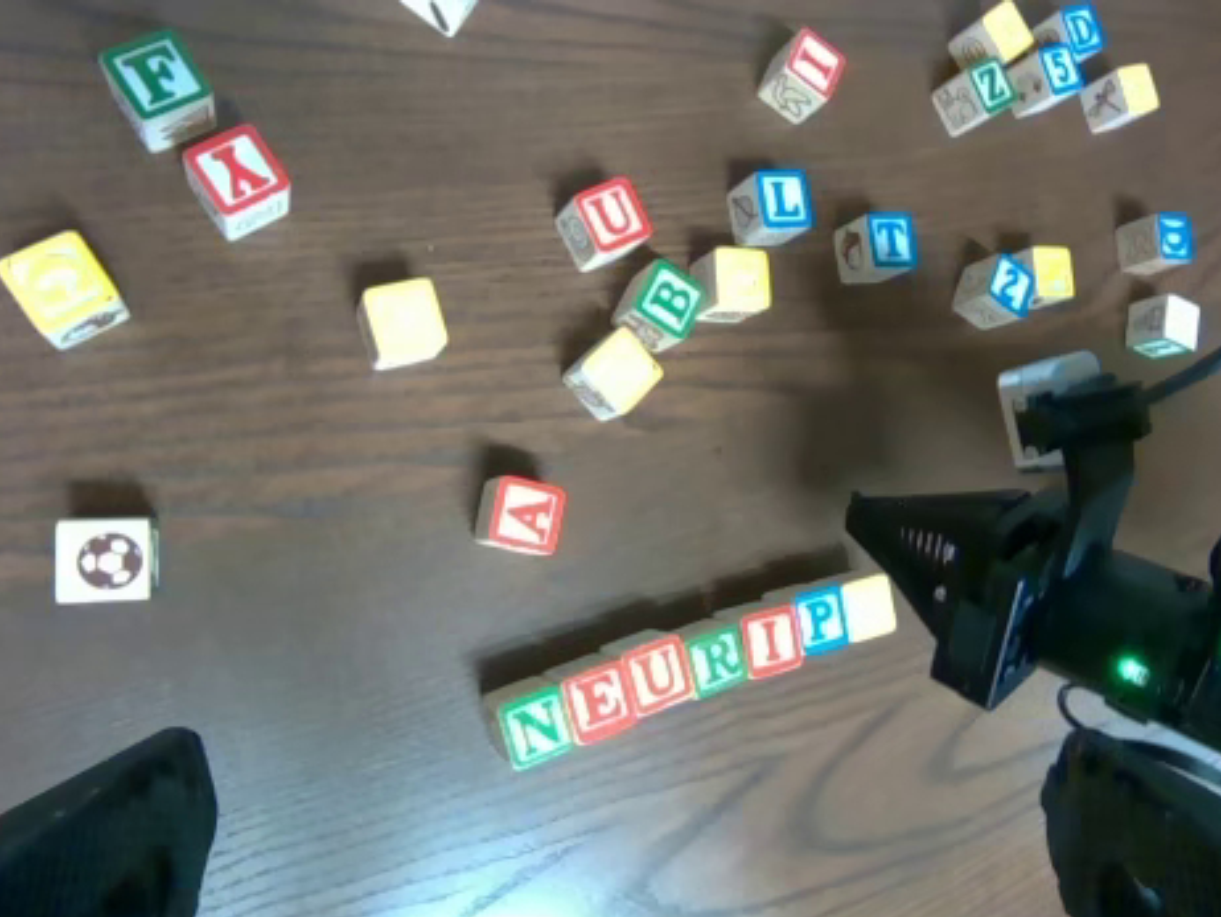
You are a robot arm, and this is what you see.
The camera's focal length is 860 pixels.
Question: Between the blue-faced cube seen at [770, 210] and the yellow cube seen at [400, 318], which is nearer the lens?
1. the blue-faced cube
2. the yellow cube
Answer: 2

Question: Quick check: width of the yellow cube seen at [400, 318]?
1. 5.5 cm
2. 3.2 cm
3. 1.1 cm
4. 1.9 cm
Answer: 2

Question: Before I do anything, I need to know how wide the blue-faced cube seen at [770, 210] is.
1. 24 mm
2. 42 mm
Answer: 2

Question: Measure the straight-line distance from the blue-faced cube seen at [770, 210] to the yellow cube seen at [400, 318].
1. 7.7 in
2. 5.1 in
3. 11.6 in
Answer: 1

